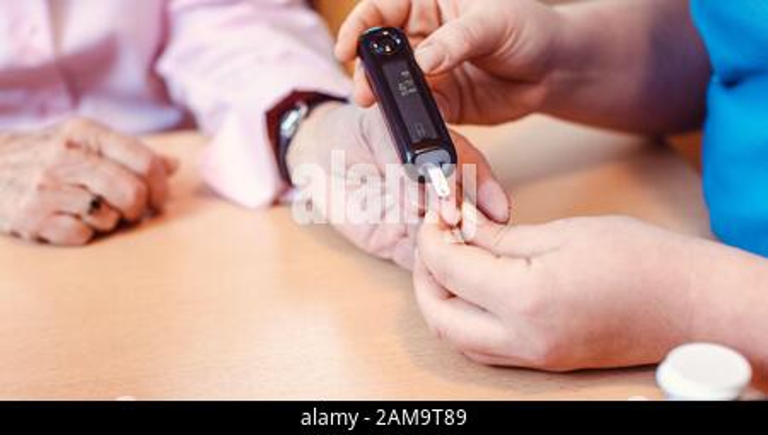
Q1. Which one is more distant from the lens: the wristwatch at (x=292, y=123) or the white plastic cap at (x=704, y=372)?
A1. the wristwatch

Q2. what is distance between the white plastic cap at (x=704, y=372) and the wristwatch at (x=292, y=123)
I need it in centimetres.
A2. 39 centimetres

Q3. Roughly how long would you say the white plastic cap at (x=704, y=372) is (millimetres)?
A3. 38 millimetres

